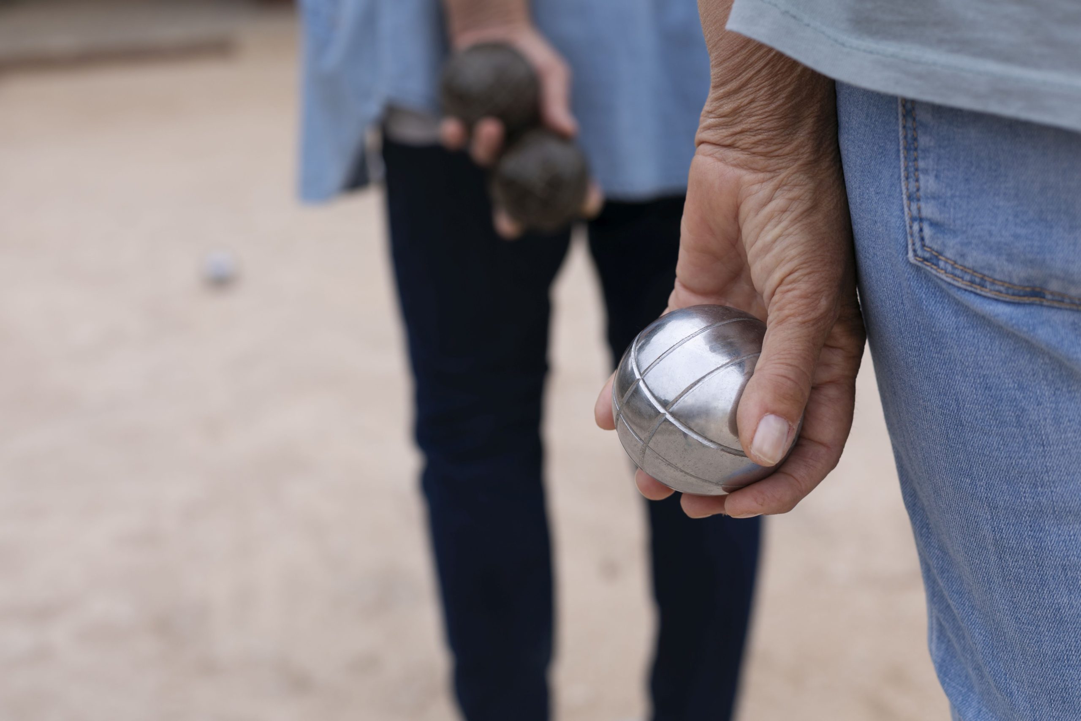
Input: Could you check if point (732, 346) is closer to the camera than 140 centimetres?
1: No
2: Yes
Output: 2: Yes
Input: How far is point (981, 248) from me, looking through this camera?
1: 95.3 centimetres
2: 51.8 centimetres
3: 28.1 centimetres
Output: 2: 51.8 centimetres
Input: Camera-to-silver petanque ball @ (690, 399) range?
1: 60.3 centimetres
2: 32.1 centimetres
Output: 1: 60.3 centimetres
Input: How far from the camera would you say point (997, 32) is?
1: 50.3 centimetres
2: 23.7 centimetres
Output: 1: 50.3 centimetres
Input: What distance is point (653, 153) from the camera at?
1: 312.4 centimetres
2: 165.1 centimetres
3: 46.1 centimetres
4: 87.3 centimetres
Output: 4: 87.3 centimetres
